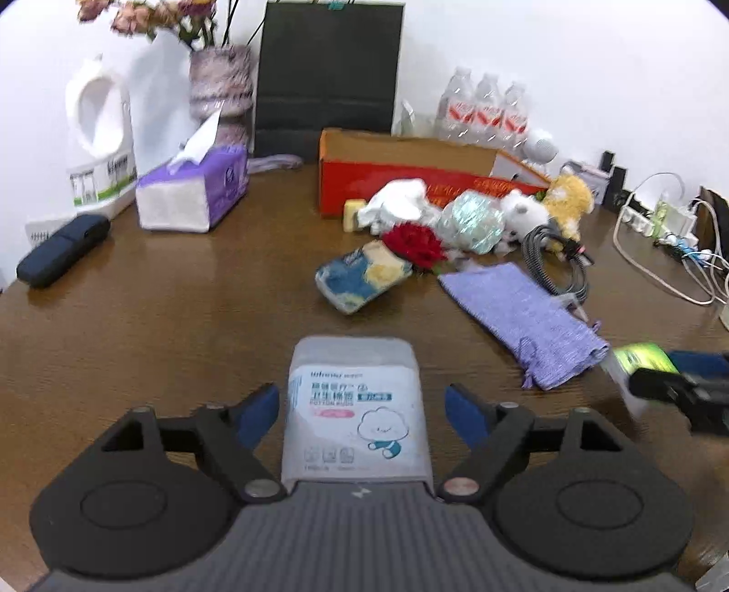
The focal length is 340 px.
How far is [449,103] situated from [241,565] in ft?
2.399

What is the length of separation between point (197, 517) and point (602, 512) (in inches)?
2.89

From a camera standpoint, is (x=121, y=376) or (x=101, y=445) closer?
(x=101, y=445)

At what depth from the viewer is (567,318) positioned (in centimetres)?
26.1

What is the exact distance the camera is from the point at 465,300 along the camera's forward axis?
10.80 inches

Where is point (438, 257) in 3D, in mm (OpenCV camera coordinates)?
(65, -42, 292)

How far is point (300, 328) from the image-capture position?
242mm

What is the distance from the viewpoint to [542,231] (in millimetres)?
326

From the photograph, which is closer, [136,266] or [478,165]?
[136,266]

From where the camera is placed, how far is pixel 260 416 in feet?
0.368

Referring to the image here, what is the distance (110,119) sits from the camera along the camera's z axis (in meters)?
0.322

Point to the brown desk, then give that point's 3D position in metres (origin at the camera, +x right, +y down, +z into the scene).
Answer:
[182, 310], at (-0.144, 0.004, 0.244)

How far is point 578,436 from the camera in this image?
0.071m

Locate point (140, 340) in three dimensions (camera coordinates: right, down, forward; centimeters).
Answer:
(-16.7, 2.6, 21.4)

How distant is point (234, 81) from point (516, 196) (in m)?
0.531

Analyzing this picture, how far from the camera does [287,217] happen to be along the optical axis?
1.267 ft

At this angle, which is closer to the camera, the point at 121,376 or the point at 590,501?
the point at 590,501

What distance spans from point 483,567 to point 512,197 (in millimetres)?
391

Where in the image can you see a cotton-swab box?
(356, 410)
